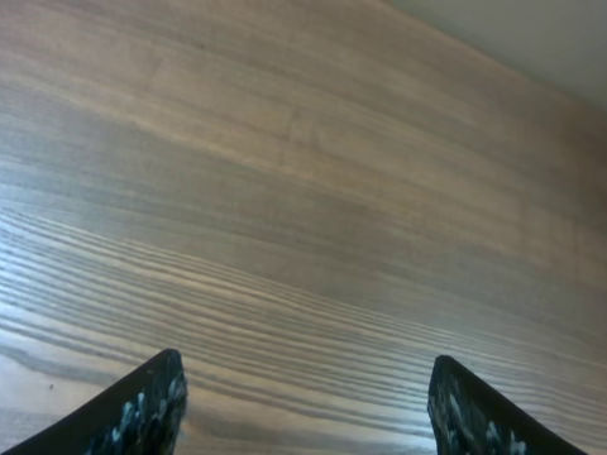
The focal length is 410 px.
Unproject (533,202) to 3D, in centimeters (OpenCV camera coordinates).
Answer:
(35.1, -3.8, 61.5)

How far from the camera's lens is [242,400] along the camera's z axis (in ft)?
1.22

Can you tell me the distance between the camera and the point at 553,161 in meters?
0.68

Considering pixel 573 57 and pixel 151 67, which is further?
pixel 573 57

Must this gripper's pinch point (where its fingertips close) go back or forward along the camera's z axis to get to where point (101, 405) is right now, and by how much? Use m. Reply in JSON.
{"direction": "back", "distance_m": 0.028}

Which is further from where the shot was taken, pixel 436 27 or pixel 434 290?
pixel 436 27

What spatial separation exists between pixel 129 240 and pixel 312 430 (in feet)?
0.81

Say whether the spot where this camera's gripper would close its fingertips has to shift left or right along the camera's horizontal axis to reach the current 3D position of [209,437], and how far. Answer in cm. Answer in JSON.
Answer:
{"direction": "left", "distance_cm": 8.2}

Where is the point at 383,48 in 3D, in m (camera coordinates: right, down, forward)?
(0.123, -0.272, 0.620)

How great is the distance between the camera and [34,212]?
0.36 metres

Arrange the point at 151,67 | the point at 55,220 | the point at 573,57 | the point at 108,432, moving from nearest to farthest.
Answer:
the point at 108,432, the point at 55,220, the point at 151,67, the point at 573,57

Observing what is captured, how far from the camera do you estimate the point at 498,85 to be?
0.70m

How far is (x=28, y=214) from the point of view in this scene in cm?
36.2

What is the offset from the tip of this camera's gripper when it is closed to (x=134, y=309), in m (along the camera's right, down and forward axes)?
(-0.151, 0.038, 0.270)

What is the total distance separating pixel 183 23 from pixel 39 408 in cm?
43.4

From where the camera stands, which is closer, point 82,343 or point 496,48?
point 82,343

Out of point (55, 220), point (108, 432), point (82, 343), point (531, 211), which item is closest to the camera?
point (108, 432)

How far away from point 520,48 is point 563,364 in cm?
53.8

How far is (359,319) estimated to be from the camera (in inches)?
17.35

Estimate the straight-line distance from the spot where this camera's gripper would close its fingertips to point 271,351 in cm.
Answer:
31.3

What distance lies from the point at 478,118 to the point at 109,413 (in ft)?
2.25

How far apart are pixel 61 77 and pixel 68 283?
21.6 cm

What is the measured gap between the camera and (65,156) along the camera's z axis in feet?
1.29

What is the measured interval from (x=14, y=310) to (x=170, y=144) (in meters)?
0.21

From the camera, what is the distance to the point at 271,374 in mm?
387

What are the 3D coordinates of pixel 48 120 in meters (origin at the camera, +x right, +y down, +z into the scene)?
(-0.246, -0.103, 0.399)

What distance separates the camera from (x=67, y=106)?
410 millimetres
